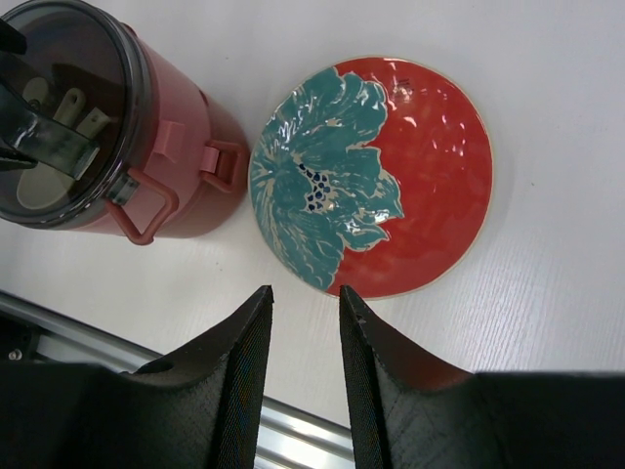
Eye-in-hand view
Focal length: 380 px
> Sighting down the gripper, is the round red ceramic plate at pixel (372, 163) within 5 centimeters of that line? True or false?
False
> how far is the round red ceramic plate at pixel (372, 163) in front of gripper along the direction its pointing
It's 19.4 centimeters.
